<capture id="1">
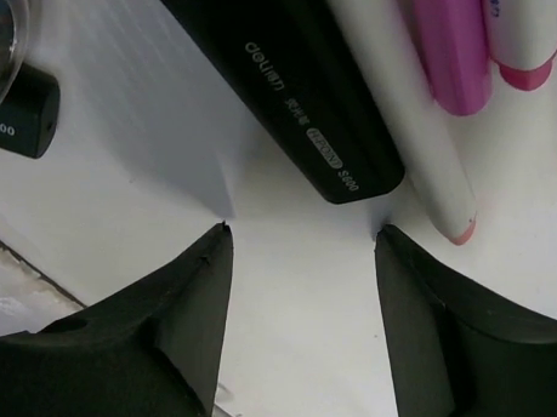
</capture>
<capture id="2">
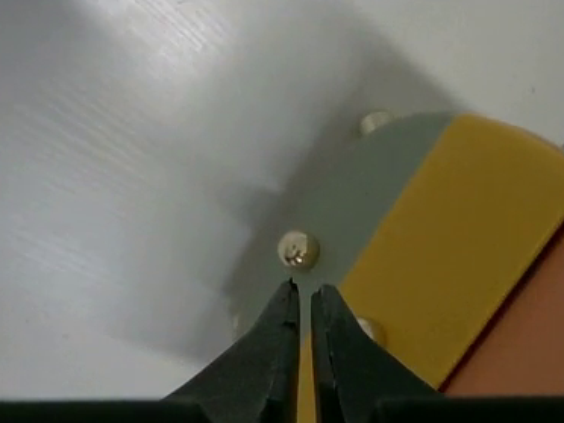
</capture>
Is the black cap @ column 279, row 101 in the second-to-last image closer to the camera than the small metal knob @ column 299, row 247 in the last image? Yes.
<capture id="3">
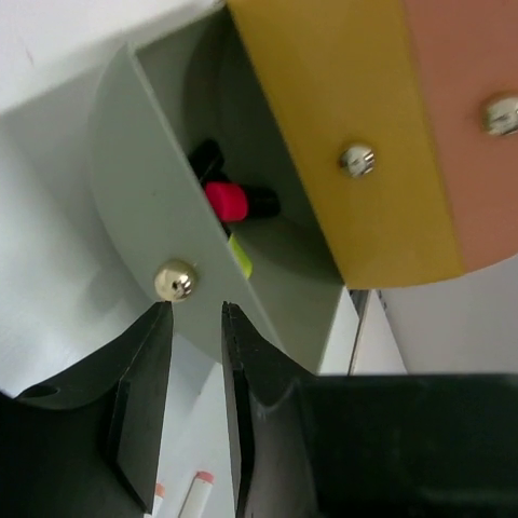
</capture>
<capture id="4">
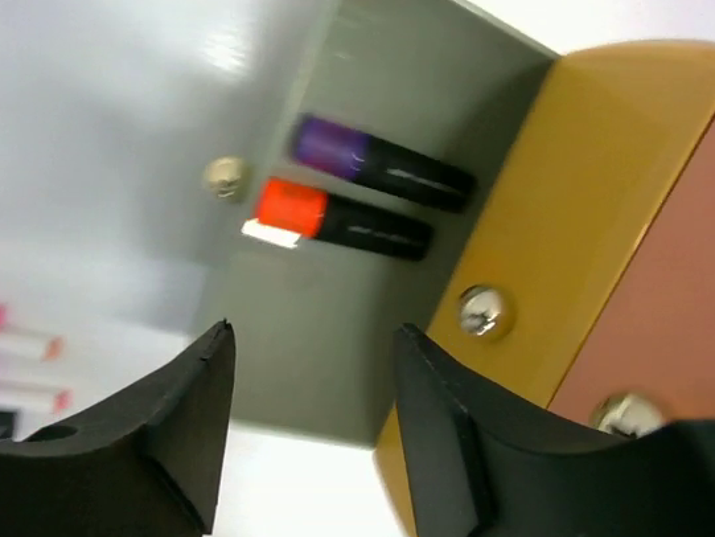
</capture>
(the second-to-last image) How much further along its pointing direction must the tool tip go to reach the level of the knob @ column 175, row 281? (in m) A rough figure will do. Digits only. 0.05
